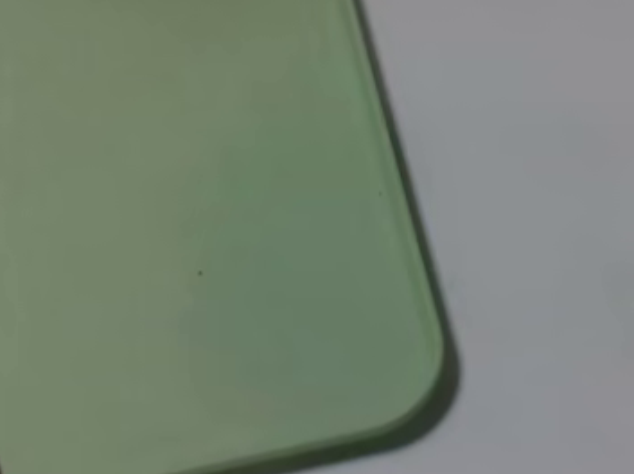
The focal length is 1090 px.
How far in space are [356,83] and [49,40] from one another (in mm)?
145

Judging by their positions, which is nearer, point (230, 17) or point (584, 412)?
point (584, 412)

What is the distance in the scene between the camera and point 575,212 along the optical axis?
437 mm

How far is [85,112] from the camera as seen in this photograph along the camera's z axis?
493 mm

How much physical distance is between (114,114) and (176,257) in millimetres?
84

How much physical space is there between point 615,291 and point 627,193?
1.90 inches

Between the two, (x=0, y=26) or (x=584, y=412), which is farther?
(x=0, y=26)

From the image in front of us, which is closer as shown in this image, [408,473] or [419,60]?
[408,473]

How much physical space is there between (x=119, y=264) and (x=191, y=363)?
0.056 m

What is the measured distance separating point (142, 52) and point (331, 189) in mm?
119

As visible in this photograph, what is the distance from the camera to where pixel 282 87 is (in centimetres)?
49.0

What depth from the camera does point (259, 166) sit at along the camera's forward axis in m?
0.467

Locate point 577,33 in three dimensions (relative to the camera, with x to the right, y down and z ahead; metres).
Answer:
(0.119, -0.093, 0.491)

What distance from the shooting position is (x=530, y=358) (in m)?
0.403

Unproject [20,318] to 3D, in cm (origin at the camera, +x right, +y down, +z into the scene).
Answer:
(-11.4, 3.2, 43.7)

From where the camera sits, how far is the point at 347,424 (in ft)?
1.298

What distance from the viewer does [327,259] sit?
0.436 meters

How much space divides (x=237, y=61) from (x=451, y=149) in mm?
109

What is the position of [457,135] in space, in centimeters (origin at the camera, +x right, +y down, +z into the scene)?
(6.0, -4.4, 46.6)

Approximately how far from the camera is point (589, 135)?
458 millimetres

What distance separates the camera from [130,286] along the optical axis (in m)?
0.439
